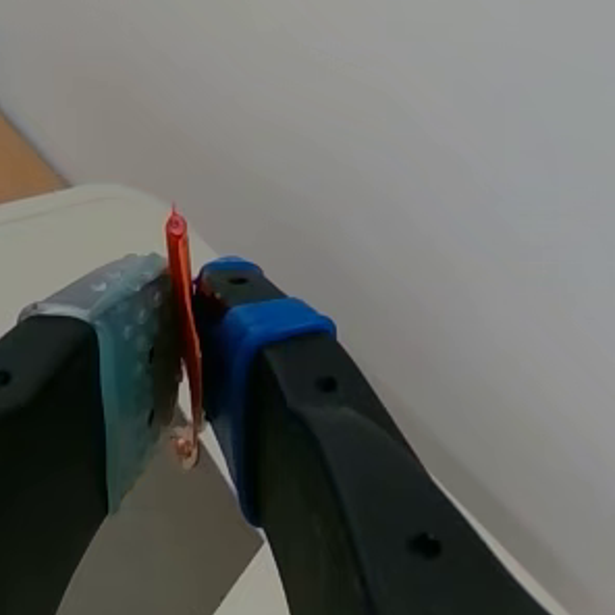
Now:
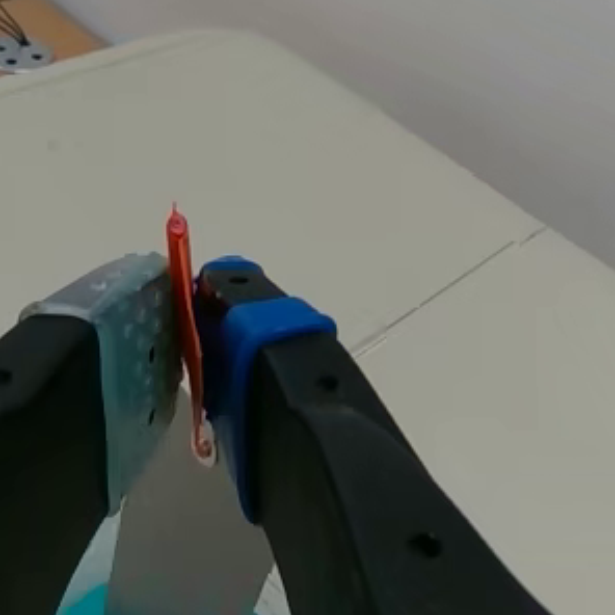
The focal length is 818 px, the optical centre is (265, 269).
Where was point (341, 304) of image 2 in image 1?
hidden
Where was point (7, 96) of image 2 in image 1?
out of view
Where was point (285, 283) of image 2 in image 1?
hidden
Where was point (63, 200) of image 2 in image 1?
out of view
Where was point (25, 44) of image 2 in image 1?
out of view
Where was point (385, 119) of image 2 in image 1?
hidden
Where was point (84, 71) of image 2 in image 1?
out of view
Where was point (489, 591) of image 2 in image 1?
on the gripper
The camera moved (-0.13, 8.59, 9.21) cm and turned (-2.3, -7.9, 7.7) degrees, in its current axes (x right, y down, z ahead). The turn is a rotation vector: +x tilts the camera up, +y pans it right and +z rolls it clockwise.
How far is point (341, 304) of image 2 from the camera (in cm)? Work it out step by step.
In image 1: hidden, so can't triangulate
Depth: about 40.2 cm
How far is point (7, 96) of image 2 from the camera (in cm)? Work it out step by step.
In image 1: out of view, so can't triangulate
Depth: about 47.1 cm
